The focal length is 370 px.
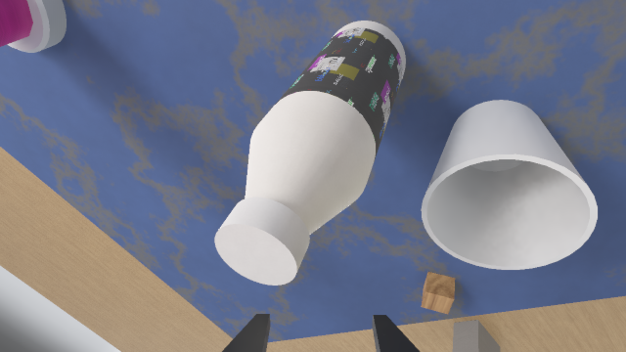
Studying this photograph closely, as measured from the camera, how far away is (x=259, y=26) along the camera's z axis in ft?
0.85

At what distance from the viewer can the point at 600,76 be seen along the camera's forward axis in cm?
21.0

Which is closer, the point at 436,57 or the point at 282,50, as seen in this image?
the point at 436,57

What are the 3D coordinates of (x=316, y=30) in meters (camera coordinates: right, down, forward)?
(0.002, -0.097, 0.247)

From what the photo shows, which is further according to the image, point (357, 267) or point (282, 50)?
point (357, 267)

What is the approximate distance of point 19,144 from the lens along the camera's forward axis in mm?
451

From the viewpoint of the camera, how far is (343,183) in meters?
0.14

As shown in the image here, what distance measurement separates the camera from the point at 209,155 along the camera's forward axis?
13.96 inches

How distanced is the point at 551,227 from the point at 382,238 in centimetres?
15.8

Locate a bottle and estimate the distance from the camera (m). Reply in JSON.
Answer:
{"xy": [313, 152], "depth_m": 0.136}

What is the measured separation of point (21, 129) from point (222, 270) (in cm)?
28.9

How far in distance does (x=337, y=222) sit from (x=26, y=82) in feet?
1.13

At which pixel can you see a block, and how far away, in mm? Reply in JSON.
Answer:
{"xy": [438, 292], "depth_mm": 336}

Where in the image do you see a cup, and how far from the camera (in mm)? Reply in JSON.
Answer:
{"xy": [507, 193], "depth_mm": 246}

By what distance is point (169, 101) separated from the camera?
328 mm

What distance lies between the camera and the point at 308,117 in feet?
0.47

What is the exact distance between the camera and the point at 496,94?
0.769ft

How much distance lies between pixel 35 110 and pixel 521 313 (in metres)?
1.88

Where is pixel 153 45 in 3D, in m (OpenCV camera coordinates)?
(-0.129, -0.105, 0.297)

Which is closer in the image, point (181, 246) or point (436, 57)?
point (436, 57)
